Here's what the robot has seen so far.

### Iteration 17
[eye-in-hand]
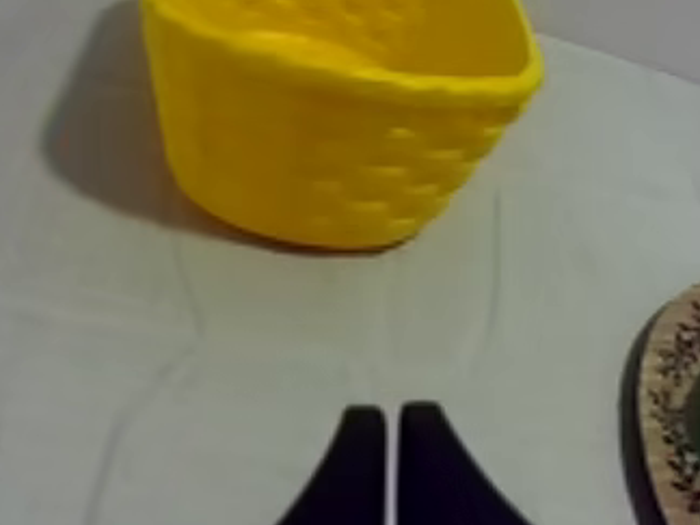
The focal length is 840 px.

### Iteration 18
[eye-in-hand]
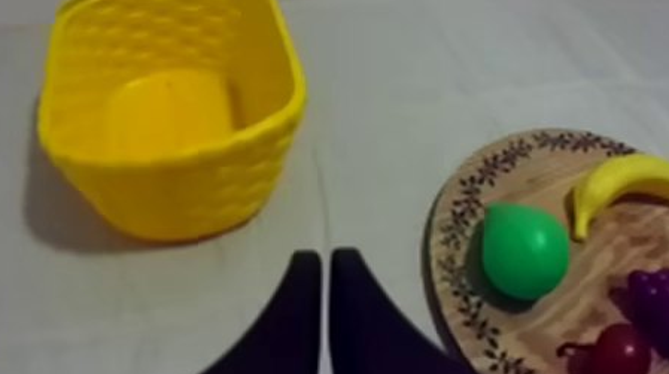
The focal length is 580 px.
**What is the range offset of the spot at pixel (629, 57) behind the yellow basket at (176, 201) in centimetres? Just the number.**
30.2

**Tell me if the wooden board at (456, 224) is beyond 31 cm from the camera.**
Yes.

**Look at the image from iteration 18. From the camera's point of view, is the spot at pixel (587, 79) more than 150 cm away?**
No.

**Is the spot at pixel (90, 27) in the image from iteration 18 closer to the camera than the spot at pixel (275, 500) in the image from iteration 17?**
No.

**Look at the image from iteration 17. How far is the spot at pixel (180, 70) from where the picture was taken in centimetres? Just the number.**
34.7

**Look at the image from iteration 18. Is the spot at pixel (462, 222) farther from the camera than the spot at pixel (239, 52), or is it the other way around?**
spot at pixel (239, 52)

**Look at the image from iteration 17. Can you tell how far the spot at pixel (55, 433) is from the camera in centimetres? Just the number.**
30.7

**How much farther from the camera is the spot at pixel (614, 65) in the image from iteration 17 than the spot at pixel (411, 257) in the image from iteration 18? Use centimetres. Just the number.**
24.8

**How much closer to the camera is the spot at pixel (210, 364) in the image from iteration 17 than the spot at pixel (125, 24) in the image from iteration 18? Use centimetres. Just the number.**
14.8

